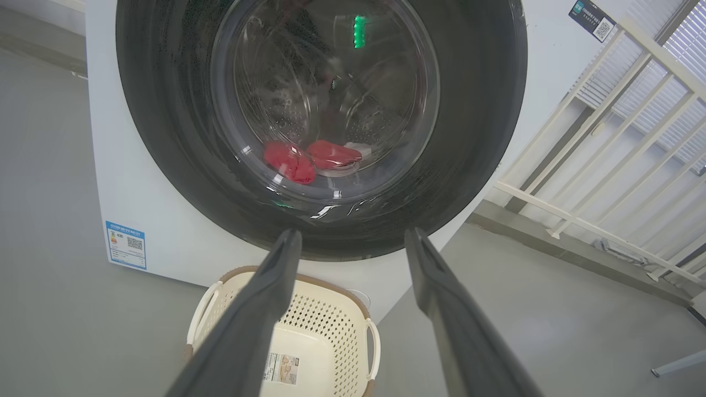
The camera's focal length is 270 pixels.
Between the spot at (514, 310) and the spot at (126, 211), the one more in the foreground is the spot at (126, 211).
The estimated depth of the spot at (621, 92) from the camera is 1.191 metres.
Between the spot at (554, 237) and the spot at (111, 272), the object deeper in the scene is the spot at (554, 237).
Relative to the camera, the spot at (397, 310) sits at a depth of 0.721 metres.
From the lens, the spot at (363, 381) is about 0.429 metres away.
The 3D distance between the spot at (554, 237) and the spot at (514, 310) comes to 0.891 metres.
